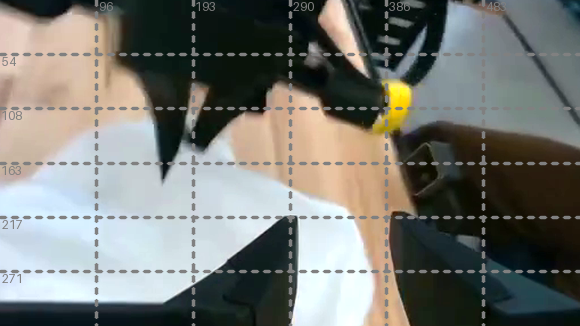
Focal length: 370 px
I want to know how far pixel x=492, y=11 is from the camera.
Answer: Looks like 2.423 meters.
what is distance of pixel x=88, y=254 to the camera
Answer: About 0.263 meters from the camera.
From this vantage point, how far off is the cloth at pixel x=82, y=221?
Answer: The camera is 0.273 meters from the cloth at pixel x=82, y=221.
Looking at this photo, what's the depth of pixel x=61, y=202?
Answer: I'd estimate 0.276 meters.
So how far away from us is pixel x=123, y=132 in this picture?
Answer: Around 0.325 meters.
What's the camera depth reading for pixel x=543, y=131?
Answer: I'd say 1.777 meters.
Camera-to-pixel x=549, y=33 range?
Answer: The depth is 2.425 meters.
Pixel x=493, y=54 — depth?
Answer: Close to 2.083 meters.
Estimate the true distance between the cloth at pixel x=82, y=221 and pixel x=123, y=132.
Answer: 0.086 meters or so.
